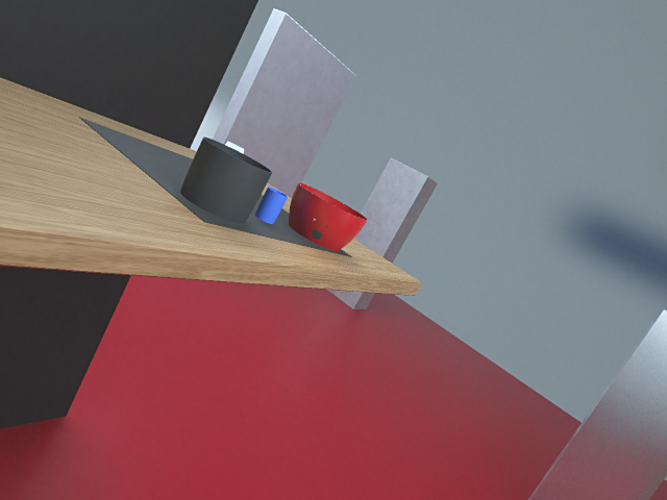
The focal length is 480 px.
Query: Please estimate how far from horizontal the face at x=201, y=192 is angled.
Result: 87 degrees
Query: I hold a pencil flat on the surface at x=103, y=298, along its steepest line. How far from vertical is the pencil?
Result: 0 degrees
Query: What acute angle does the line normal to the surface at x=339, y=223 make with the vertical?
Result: 82 degrees
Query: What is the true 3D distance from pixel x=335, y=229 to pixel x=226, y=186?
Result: 19.5cm
